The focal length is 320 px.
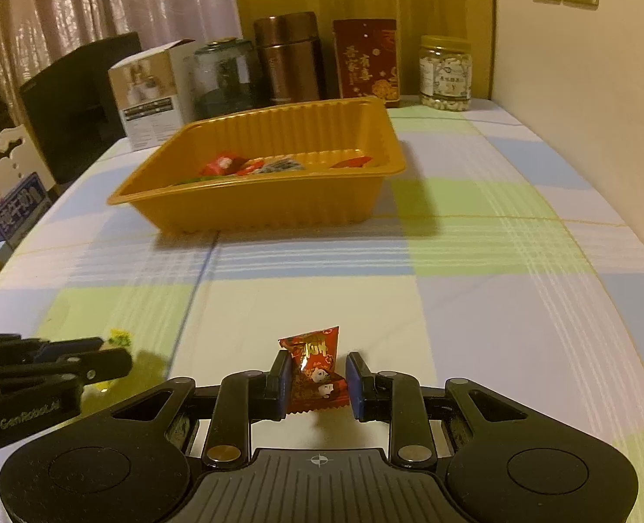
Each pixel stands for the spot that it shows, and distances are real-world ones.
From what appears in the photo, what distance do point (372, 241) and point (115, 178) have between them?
0.451 m

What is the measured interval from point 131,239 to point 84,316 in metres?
0.109

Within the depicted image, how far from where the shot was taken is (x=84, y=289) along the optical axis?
26.4 centimetres

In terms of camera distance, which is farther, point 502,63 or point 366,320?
point 502,63

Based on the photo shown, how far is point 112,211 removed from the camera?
1.224ft

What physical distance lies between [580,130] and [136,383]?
582mm

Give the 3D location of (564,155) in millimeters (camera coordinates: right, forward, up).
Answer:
(369, 376, 169)

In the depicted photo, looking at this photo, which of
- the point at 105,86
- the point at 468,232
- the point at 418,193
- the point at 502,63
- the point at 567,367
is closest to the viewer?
the point at 567,367

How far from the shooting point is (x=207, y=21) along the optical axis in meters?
1.096

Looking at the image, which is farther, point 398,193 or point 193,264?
point 398,193

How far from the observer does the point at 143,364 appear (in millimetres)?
199

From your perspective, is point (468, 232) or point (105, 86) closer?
point (468, 232)

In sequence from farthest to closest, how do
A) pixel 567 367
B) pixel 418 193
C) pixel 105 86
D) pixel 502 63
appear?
1. pixel 105 86
2. pixel 502 63
3. pixel 418 193
4. pixel 567 367

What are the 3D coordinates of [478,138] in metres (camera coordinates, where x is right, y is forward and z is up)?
(0.231, 0.419, 0.185)

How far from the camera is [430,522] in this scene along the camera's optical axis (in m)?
0.036

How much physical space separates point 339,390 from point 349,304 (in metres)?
0.098

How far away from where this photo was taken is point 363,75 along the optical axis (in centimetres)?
49.0

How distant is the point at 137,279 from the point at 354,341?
207 millimetres

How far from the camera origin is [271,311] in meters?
0.225

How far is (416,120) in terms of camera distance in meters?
0.480

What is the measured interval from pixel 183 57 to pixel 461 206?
0.524 metres

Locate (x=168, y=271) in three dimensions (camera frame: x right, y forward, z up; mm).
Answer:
(-138, 271, -7)

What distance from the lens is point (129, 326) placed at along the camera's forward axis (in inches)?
8.91
